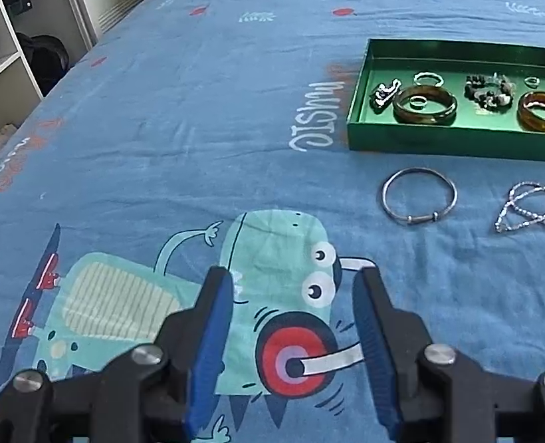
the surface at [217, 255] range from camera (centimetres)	38
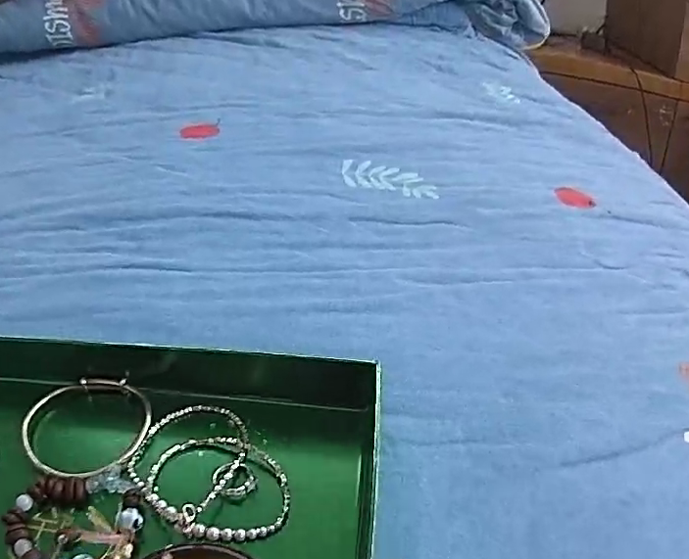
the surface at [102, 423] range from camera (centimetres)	29
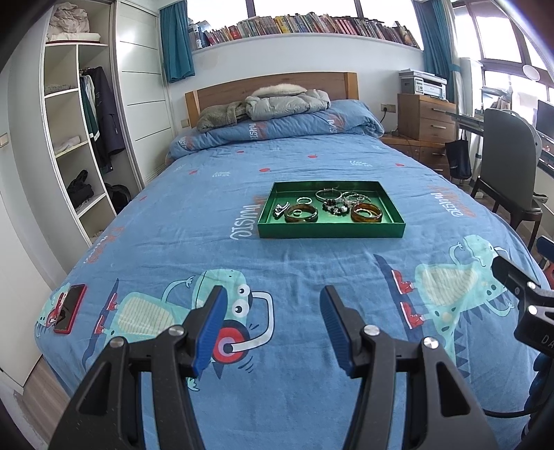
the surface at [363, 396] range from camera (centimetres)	5
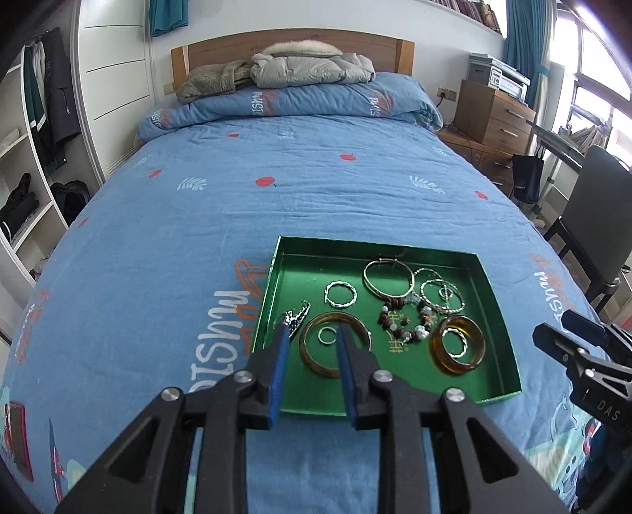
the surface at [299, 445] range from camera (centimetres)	18
